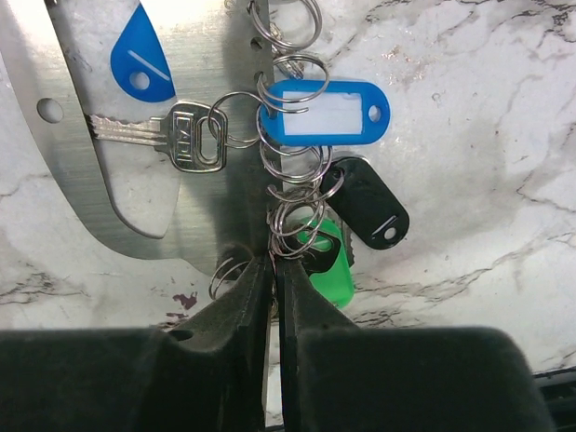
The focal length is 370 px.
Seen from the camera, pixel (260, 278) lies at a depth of 11 cm.
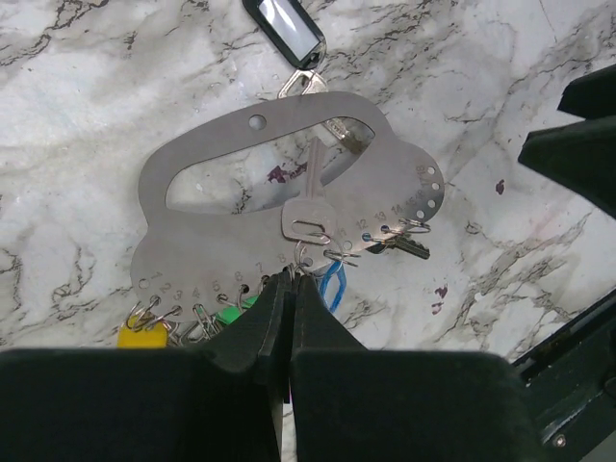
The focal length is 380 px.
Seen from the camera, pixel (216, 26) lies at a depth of 17 cm.
